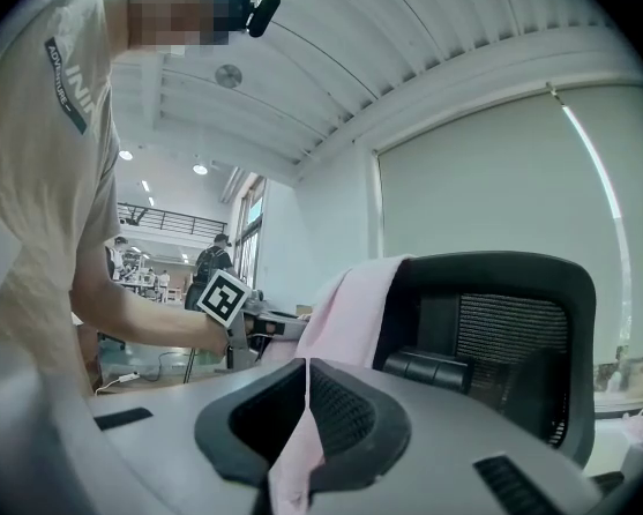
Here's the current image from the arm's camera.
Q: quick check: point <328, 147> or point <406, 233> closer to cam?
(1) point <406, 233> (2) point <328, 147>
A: 1
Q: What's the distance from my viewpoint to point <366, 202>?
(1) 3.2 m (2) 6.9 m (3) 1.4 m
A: 3
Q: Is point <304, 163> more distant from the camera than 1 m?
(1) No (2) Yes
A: 2
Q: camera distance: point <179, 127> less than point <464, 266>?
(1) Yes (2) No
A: 2
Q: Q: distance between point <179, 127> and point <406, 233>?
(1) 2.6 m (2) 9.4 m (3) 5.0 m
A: 1
